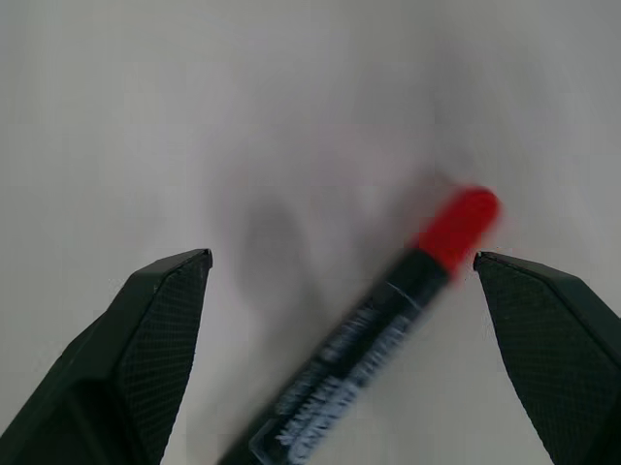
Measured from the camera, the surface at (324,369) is 11 cm away.
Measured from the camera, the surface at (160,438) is 7 cm away.
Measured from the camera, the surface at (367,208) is 13 cm away.
